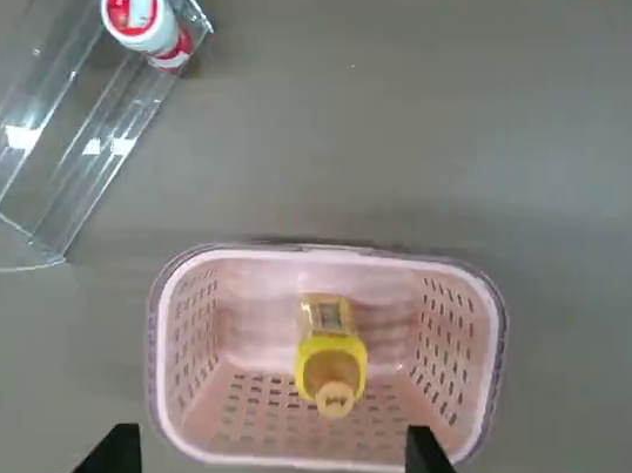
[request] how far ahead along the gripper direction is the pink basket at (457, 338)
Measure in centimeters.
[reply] 28.3
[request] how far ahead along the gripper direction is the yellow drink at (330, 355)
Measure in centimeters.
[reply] 21.6
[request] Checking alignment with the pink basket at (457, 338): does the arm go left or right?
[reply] right
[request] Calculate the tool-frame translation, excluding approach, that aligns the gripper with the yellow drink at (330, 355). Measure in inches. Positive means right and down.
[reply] [1.2, 1.4]
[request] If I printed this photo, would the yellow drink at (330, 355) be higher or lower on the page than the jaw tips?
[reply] higher
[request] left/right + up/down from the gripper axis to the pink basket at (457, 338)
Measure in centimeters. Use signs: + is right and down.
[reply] [15.5, 3.7]
